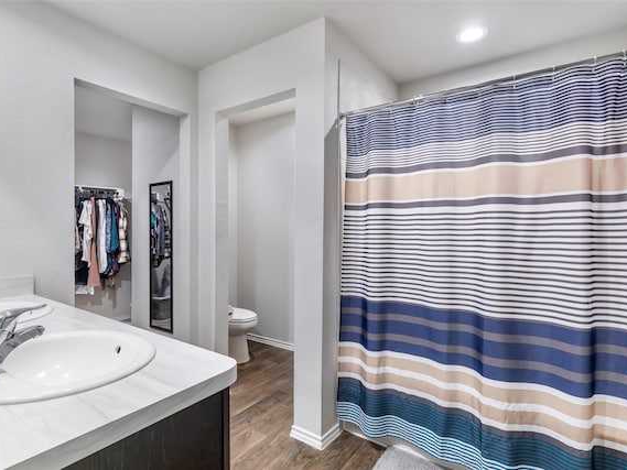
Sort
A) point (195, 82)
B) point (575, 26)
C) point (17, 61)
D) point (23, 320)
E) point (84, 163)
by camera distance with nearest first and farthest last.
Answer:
point (23, 320) < point (17, 61) < point (575, 26) < point (195, 82) < point (84, 163)

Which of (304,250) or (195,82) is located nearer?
(304,250)

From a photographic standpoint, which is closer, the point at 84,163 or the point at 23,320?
the point at 23,320

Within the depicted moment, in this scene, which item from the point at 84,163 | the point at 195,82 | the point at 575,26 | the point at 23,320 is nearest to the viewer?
the point at 23,320

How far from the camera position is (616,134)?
1275 mm

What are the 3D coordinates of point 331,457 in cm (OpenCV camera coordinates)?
(9, 120, 180)

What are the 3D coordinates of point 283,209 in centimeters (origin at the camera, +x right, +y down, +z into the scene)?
(-31, -26, 340)

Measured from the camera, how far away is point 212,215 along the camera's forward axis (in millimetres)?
2456

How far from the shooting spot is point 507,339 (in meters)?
1.46

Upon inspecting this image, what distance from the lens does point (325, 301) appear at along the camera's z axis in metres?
1.88

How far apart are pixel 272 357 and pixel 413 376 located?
5.79 ft

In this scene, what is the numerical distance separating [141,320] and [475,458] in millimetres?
2753

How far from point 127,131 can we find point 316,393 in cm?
379

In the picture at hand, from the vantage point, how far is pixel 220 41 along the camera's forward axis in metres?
2.09

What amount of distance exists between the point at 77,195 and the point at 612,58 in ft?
15.0

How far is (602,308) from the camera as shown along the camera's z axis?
1306 millimetres

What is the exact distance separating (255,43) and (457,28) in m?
1.23

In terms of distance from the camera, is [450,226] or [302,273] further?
[302,273]

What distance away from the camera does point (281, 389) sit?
2548 millimetres

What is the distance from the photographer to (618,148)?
1.27 metres

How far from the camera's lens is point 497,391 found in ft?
4.83

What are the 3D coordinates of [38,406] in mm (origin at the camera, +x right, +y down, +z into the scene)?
(-579, 360, 684)

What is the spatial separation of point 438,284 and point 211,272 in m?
1.60
